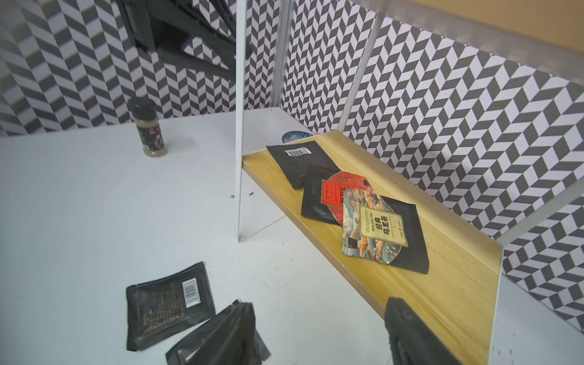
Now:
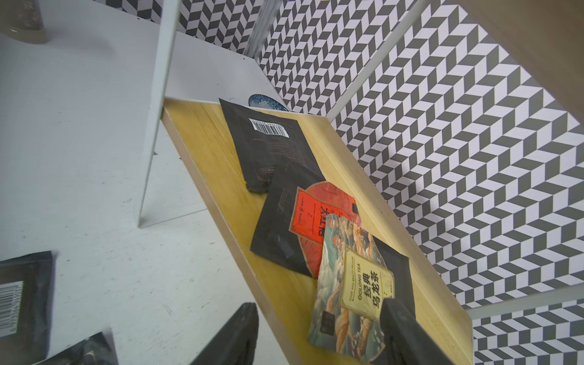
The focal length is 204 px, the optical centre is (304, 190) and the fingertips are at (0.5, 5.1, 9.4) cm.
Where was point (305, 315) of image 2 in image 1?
[339, 243]
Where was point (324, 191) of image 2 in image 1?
[341, 177]
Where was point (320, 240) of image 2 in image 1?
[341, 204]
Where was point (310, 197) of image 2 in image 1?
[331, 183]
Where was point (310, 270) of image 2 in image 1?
[338, 221]
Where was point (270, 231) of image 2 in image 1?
[310, 205]
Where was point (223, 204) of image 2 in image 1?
[282, 198]
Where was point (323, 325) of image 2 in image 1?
[350, 244]
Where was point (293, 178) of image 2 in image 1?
[318, 175]
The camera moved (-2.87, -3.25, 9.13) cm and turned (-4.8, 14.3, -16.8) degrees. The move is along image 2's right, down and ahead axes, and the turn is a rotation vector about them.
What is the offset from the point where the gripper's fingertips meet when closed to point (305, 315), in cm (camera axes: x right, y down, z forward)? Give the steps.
Match in image 1: (339, 243)
Lens distortion: small
Corrected for the turn = (339, 243) rotated by (4.8, -14.3, 16.8) degrees = (274, 225)
Disparity in y = 225 − 315 = -90 px
Pixels from centre = 225 − 190 = 35 px
Depth = (focal length × move down − pixels from centre × move ahead) ÷ disparity = (204 × (-3.25) − 35 × 9.13) ÷ (-90) = (-663 − 319.55) ÷ (-90) = -982.55 ÷ (-90) = 10.9 cm
Right of the camera ≈ 0.0 cm
Down from the camera ≈ 6.3 cm
Offset = (right, down, depth) − fingertips = (0.0, 6.3, 10.9) − (0.5, 5.1, 9.4) = (-0.5, 1.2, 1.5) cm
Between the fingers? maybe
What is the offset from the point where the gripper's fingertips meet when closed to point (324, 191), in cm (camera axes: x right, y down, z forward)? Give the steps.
Match in image 1: (341, 177)
Lens distortion: small
Corrected for the turn = (341, 177) rotated by (4.8, -14.3, 16.8) degrees = (295, 164)
Disparity in x = 295 − 324 = -29 px
Pixels from centre = 295 − 304 = -9 px
Depth = (focal length × move right − pixels from centre × move ahead) ÷ disparity = (204 × (-2.87) − (-9) × 9.13) ÷ (-29) = (-585.48 − (-82.17)) ÷ (-29) = -503.31 ÷ (-29) = 17.4 cm
Right of the camera = (x − centre x) × depth ÷ focal length = (324 − 304) × 17.4 ÷ 204 = 1.7 cm
Down from the camera = (y − centre y) × depth ÷ focal length = (191 − 190) × 17.4 ÷ 204 = 0.1 cm
Offset = (right, down, depth) − fingertips = (1.7, 0.1, 17.4) − (0.5, 5.1, 9.4) = (1.2, -5.0, 8.0) cm
Between the fingers? no
